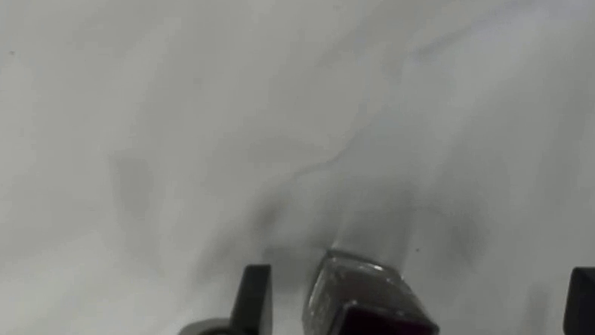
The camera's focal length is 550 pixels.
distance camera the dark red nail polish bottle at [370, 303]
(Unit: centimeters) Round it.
15 centimeters
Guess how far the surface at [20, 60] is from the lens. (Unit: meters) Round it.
0.17 meters
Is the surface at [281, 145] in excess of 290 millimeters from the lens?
nope
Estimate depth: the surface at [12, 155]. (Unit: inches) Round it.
7 inches
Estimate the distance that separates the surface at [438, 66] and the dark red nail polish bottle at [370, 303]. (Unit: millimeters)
76 millimeters
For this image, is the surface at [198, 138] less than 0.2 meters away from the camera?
yep
